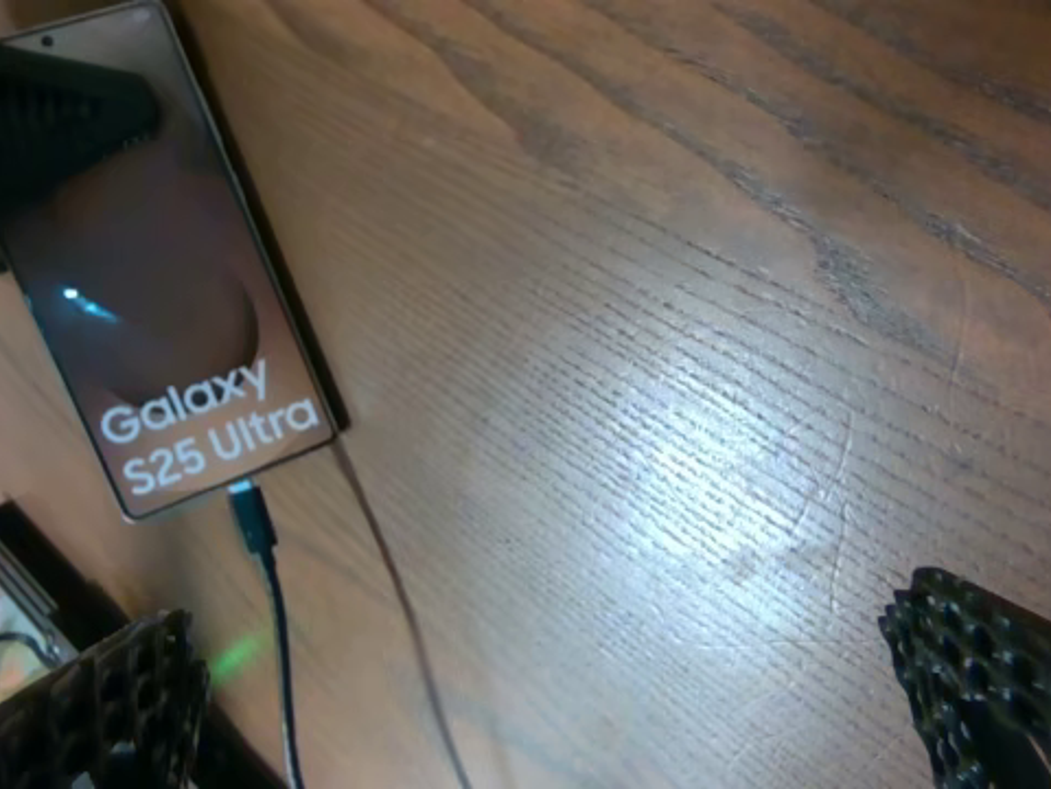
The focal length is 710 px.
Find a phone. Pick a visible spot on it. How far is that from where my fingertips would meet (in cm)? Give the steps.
Where the fingertips would meet: at (515, 652), depth ≈ 9.5 cm
Phone: at (136, 253), depth ≈ 23.9 cm
Forward = object depth − fingertip depth = 23.9 − 9.5 = 14.4 cm
Right of the fingertips ≈ -12.8 cm
Down from the fingertips ≈ -8.2 cm
Distance = √(forward² + right² + down²) = √(14.4² + (-12.8)² + (-8.2)²) = 20.9 cm
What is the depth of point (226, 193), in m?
0.242
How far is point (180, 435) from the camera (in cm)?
24.8
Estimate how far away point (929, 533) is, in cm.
15.6
